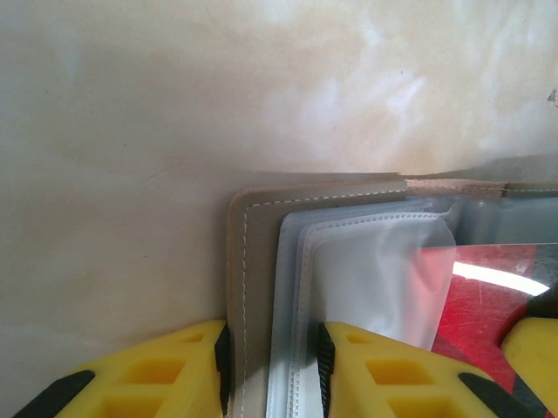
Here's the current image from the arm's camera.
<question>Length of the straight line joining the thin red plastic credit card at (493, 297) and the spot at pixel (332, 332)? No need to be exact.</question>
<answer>approximately 6 cm</answer>
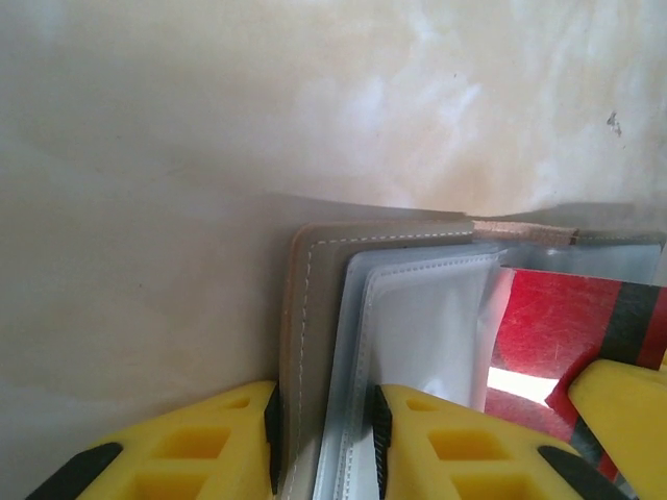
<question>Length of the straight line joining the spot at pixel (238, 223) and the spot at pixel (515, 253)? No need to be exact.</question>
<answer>approximately 9 cm</answer>
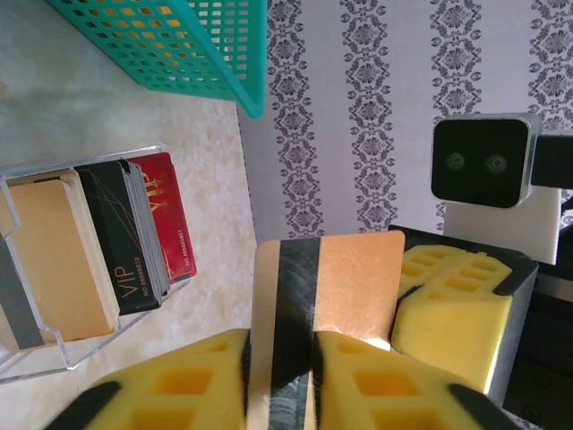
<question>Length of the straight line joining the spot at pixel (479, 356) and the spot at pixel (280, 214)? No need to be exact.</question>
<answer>approximately 56 cm</answer>
